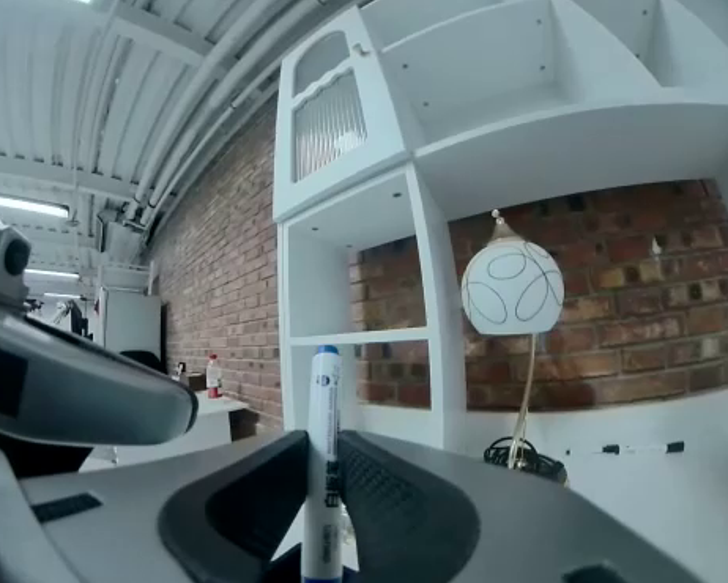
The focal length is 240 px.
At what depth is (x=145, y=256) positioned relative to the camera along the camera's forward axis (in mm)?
2835

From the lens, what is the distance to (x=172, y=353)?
162.1 centimetres

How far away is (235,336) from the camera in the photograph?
3.484ft

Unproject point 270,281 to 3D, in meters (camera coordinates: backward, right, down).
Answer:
(-0.956, -0.393, -0.049)

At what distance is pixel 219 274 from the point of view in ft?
4.018

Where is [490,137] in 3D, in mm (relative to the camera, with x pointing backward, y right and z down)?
(-293, 180, -214)

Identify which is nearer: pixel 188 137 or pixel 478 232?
pixel 478 232

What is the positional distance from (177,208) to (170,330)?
1.287 metres

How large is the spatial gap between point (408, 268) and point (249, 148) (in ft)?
4.205

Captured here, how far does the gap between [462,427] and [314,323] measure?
0.356 m

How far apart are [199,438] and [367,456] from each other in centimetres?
100.5

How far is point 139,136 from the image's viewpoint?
1.424m

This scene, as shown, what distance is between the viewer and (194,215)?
1618 millimetres

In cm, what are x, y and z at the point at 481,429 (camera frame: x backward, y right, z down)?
(-42.5, 24.9, 27.4)

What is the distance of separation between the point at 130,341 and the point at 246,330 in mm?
1488

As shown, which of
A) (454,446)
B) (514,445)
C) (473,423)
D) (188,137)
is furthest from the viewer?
(188,137)

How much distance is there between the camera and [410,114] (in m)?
0.467

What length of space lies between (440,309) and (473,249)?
334mm

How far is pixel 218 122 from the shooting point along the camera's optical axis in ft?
4.181

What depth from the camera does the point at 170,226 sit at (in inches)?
80.26

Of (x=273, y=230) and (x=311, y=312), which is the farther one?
(x=273, y=230)

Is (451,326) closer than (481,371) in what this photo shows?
Yes

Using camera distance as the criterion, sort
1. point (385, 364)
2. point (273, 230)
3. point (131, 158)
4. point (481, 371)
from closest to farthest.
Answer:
point (481, 371)
point (385, 364)
point (273, 230)
point (131, 158)
